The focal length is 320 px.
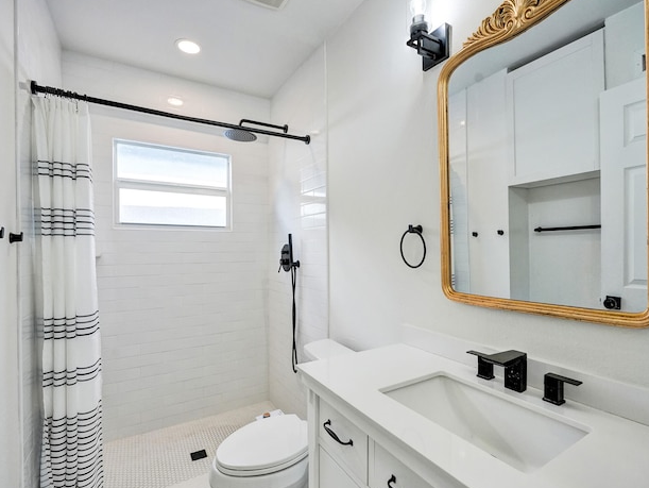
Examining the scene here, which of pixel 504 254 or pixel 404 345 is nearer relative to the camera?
pixel 504 254

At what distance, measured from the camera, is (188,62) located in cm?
231

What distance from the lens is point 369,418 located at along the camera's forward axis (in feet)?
2.65

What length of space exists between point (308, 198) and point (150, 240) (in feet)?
4.13

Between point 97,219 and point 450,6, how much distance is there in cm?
244

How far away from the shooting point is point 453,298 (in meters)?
1.23

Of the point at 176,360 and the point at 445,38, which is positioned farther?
the point at 176,360

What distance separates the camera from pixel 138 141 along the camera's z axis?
240 centimetres

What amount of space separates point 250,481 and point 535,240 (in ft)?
4.84

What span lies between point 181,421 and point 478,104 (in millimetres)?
2864

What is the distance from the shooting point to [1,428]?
3.40 feet

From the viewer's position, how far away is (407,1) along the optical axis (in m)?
1.47

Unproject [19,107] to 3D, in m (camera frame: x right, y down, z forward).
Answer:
(-1.26, -0.56, 1.31)

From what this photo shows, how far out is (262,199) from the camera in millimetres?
2893

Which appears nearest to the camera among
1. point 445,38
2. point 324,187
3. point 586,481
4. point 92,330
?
point 586,481

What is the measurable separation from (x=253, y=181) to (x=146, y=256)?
107 cm

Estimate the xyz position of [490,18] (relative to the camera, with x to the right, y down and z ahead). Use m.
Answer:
(0.58, -0.78, 1.12)

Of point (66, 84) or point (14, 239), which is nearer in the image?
point (14, 239)

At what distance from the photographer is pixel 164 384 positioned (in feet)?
7.96

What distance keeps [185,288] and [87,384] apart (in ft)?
3.52

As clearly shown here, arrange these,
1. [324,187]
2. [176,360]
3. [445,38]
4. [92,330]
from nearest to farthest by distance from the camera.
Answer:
[445,38]
[92,330]
[324,187]
[176,360]

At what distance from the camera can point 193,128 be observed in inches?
102

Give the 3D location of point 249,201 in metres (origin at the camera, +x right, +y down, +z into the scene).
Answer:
(-0.67, -0.38, 2.82)
